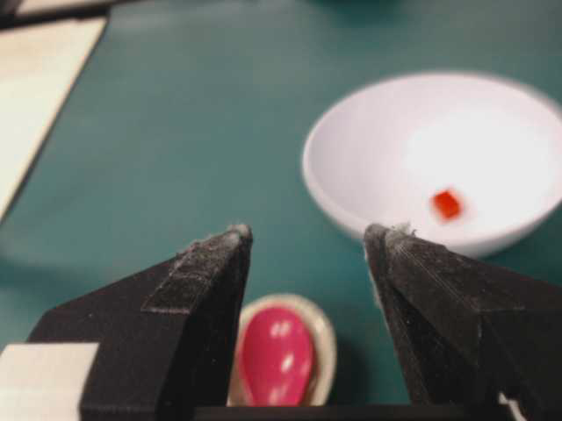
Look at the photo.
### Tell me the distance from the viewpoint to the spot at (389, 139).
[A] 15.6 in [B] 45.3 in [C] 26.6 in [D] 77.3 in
[A]

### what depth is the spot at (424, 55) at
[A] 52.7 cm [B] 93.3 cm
[A]

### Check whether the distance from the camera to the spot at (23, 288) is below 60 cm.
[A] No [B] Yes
[B]

